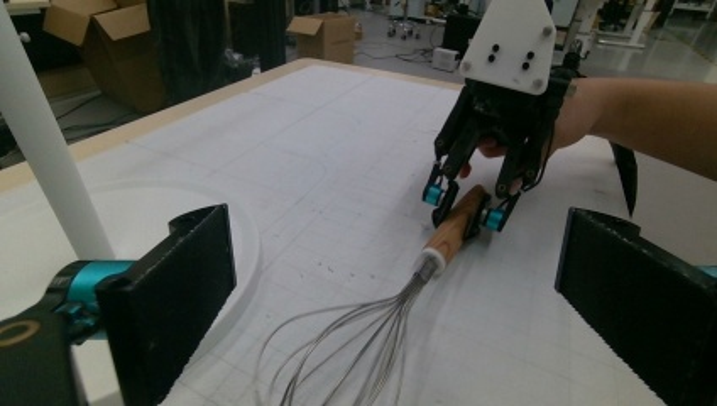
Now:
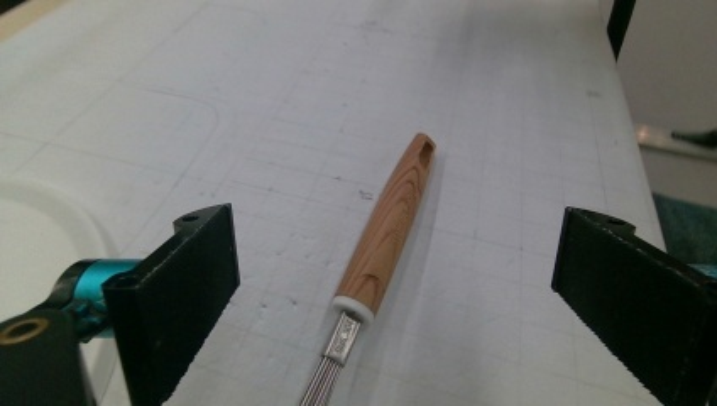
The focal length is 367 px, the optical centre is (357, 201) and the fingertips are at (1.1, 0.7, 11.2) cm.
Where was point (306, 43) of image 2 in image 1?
[388, 137]
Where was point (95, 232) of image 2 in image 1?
[249, 218]
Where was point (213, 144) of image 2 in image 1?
[322, 185]
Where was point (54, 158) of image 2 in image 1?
[221, 178]
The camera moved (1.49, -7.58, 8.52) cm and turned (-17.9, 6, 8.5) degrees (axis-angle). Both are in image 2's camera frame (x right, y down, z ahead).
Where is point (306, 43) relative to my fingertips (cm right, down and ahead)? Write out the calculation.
Match in image 1: (388, 137)
Lens distortion: small
With the camera's turn undone = (388, 137) rotated by (17.9, -6, -8.5) degrees = (331, 7)
Shift in y = 7 - 43 = -36 px
Pixels from centre = 7 - 201 = -194 px
Depth = (focal length * move down - pixels from centre * move ahead) / shift = (367 * (-7.58) - (-194) * 8.52) / (-36) = (-2781.86 - (-1652.88)) / (-36) = -1128.98 / (-36) = 31.4 cm
Right of the camera ~ -4.3 cm
Down from the camera ~ -13.7 cm
Offset = (right, down, depth) - fingertips = (-4.3, -13.7, 31.4) - (1.1, 0.7, 11.2) = (-5.4, -14.4, 20.2) cm
Between the fingers? no
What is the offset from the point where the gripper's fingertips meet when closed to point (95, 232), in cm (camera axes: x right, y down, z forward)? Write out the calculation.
Match in image 1: (249, 218)
Lens distortion: small
With the camera's turn undone = (249, 218) rotated by (17.9, -6, -8.5) degrees = (197, 120)
Shift in y = 120 - 232 = -112 px
Pixels from centre = 120 - 201 = -81 px
Depth = (focal length * move down - pixels from centre * move ahead) / shift = (367 * (-7.58) - (-81) * 8.52) / (-112) = (-2781.86 - (-690.12)) / (-112) = -2091.74 / (-112) = 18.7 cm
Right of the camera ~ -13.5 cm
Down from the camera ~ 1.6 cm
Offset = (right, down, depth) - fingertips = (-13.5, 1.6, 18.7) - (1.1, 0.7, 11.2) = (-14.6, 0.9, 7.5) cm
Between the fingers? no
